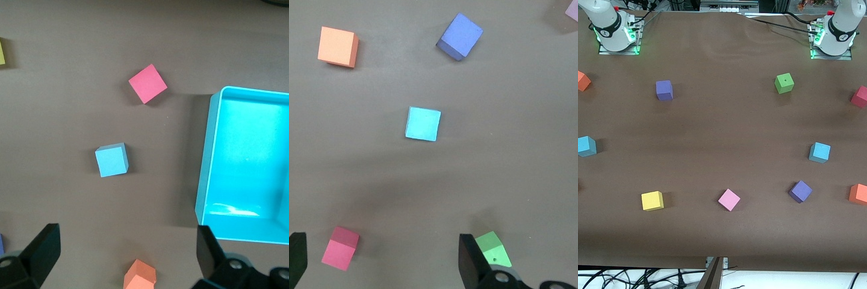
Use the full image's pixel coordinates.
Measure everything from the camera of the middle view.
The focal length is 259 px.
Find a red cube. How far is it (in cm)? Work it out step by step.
Pixel: (341, 248)
Edge pixels: (328, 243), (354, 253)
Apparent size = sqrt((354 - 328)^2 + (253 - 243)^2) = 28 px
Real size: about 5.9 cm
Depth = focal length * real size / apparent size = 259 * 5.9 / 28 = 54.6 cm
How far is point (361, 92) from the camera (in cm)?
55.3
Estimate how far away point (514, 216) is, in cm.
61.2
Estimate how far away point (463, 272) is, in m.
0.135
